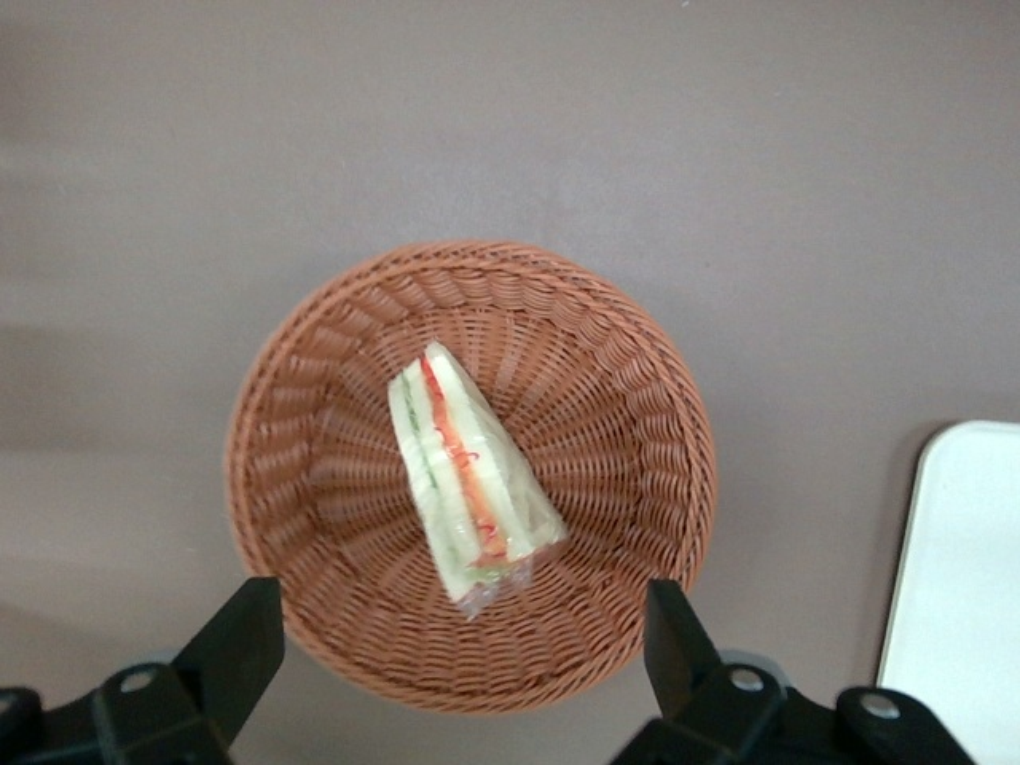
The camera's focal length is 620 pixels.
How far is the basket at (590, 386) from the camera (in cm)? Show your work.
Physical size ≈ 28.7 cm
Opposite edges: (323, 664), (613, 289)
Size in pixels = √((613 - 323)² + (664 - 289)²) = 474 px
Distance from the camera = focal length · physical size / size in pixels = 620 · 28.7 / 474 = 37.5 cm
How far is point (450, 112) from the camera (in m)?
0.389
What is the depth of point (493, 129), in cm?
39.0
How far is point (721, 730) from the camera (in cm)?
9.0
